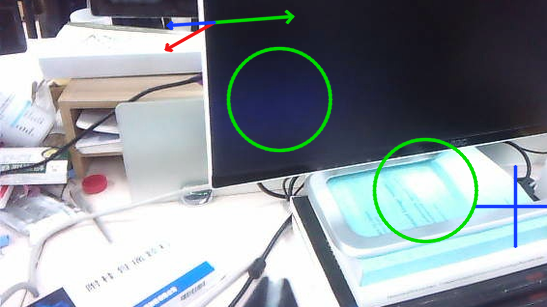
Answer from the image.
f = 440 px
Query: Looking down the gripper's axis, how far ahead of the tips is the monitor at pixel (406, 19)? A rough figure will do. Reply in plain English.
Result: 301 millimeters or so.
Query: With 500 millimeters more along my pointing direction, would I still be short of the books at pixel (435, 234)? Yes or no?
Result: no
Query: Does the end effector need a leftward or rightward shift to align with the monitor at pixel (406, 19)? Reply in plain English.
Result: Right, no doubt.
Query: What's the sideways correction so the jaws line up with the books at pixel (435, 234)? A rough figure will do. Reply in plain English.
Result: Around 134 millimeters to the right.
